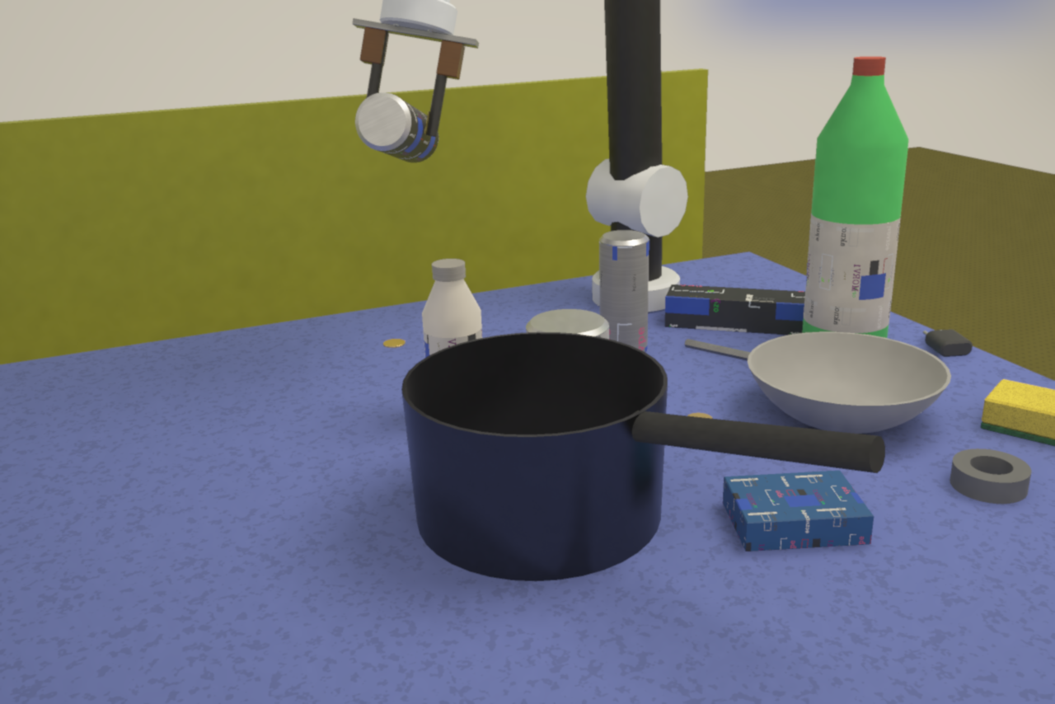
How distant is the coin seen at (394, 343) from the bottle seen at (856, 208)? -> I get 527mm.
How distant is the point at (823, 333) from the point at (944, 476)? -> I get 221mm.
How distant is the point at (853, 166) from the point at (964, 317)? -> I get 2887mm.
